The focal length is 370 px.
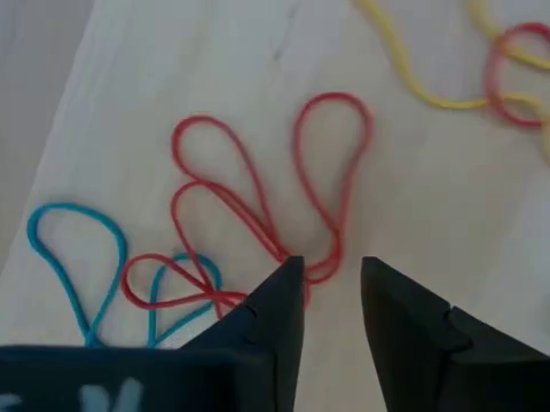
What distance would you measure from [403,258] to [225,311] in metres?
0.079

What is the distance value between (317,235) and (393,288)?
0.240 ft

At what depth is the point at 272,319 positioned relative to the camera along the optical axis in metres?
0.067

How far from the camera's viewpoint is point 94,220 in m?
0.159

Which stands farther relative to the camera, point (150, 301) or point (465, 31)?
point (150, 301)

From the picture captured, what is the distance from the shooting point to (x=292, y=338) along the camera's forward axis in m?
0.074

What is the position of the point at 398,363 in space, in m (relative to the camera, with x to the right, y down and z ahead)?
(0.025, 0.033, 0.075)

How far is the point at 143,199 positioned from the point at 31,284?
64 mm

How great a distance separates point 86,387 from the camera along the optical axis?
0.120ft

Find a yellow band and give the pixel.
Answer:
[513,93]

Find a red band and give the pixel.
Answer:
[261,200]

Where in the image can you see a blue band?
(91, 258)

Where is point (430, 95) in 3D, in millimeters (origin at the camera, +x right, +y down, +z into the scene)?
(61, -43, 143)

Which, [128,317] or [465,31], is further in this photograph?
[128,317]

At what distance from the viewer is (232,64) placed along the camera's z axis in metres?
0.148

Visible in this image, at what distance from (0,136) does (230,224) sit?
0.103 m

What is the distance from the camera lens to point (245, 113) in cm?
15.0

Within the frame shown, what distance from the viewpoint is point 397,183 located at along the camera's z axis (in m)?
0.149

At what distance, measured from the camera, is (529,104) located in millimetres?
142

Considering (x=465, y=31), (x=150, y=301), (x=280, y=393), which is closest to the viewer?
(x=280, y=393)
